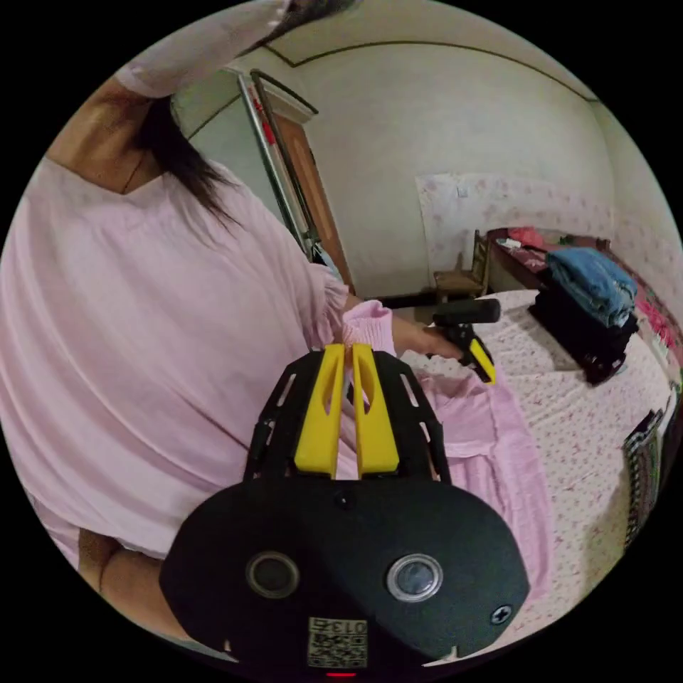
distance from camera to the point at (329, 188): 147 cm
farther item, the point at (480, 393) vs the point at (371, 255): The point at (371, 255)
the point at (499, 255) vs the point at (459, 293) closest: The point at (499, 255)
